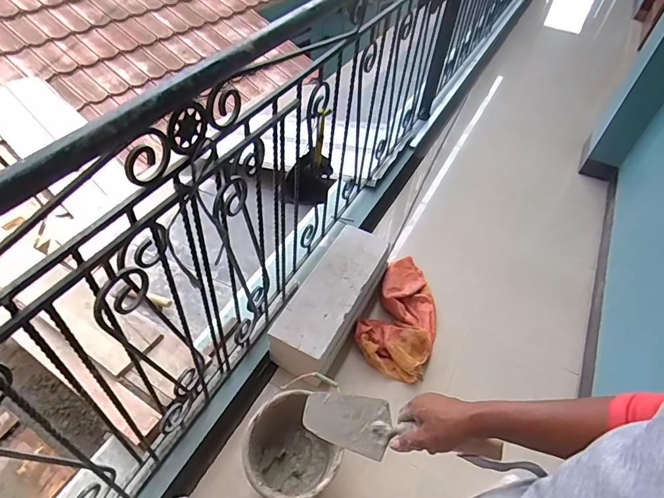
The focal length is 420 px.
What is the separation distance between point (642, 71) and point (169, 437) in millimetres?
2582

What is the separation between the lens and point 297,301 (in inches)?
57.23

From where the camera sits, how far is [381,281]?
1.725m

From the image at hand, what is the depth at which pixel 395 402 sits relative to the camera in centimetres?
141.9

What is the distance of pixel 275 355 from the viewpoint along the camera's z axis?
1492 millimetres

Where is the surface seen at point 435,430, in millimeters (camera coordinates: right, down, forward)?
(136, 239, 560)

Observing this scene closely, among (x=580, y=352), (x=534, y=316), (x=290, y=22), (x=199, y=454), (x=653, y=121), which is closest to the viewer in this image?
(x=290, y=22)

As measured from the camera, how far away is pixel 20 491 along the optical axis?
4.426ft

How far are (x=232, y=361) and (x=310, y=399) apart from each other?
2.714ft

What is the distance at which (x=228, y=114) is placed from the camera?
84.7cm

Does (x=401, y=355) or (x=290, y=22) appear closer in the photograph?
(x=290, y=22)

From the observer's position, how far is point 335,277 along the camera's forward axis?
1563mm

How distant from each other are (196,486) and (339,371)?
55.3 centimetres

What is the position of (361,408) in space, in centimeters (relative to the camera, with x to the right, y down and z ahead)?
(4.7, 25.8, 68.5)

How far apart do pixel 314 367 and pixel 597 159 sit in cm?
189.6

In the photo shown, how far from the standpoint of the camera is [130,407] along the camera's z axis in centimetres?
126.4

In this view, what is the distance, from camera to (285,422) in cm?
128.2

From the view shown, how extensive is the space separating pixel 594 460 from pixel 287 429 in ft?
3.745

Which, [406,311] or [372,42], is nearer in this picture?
[372,42]

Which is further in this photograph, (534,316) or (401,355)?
(534,316)

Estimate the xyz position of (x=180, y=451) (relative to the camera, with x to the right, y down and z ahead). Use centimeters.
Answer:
(-44.9, 60.0, 124.7)

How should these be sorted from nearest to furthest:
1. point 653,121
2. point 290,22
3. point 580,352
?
1. point 290,22
2. point 580,352
3. point 653,121

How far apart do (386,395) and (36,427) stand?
1.236m
